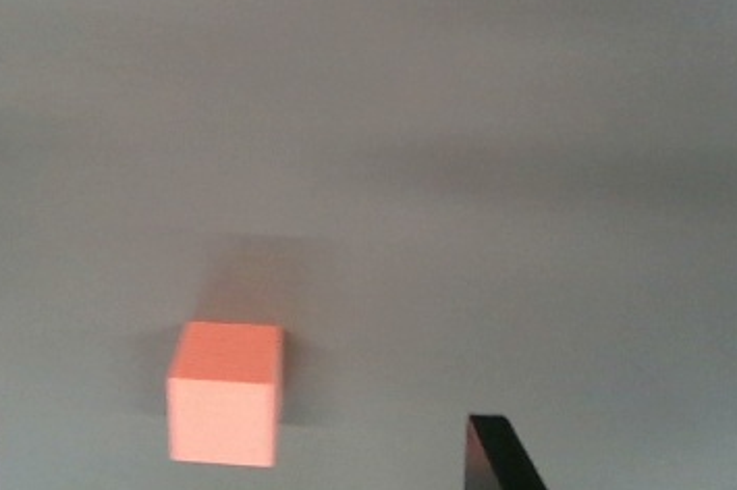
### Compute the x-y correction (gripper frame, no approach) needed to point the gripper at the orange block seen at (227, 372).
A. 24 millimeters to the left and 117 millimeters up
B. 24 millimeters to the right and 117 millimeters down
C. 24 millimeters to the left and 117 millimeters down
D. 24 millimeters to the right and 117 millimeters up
C

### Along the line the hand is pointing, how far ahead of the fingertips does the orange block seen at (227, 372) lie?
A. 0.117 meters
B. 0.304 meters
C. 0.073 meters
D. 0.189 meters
B

